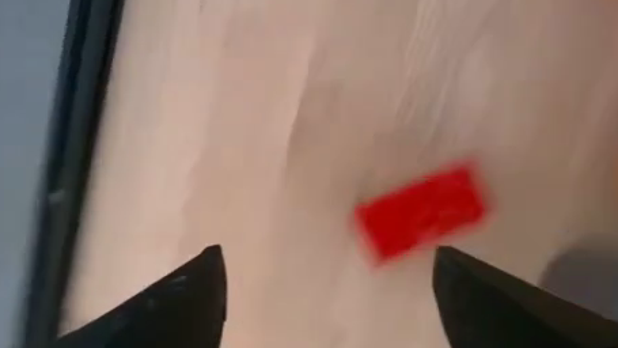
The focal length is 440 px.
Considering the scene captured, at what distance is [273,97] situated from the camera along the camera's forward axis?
23.8 centimetres

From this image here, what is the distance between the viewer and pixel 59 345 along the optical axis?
0.196 feet

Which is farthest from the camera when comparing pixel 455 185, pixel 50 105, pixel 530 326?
pixel 50 105

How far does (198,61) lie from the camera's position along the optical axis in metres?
0.241

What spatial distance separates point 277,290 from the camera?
0.247 meters

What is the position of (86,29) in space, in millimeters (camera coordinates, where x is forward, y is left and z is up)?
(231, 118, 77)

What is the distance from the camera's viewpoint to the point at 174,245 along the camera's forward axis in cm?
25.2

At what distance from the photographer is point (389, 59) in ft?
0.754

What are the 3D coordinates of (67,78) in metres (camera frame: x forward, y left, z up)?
(0.232, 0.130, 0.051)

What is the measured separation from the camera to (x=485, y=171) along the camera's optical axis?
0.228 meters

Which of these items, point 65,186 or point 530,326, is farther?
point 65,186

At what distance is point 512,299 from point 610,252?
18.9cm

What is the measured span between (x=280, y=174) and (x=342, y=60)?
6.8 centimetres

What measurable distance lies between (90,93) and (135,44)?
37 millimetres

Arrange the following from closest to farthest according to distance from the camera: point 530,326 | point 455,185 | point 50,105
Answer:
point 530,326 → point 455,185 → point 50,105

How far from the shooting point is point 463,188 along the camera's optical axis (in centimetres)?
21.2

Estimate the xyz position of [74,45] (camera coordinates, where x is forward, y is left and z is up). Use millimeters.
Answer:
(230, 124, 68)

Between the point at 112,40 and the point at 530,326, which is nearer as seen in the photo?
the point at 530,326

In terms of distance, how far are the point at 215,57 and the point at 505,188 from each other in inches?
6.58

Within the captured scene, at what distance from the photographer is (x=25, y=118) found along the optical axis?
25.7cm

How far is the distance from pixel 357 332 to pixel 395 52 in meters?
0.152

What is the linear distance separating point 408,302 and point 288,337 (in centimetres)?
7.1

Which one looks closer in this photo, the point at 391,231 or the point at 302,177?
the point at 391,231
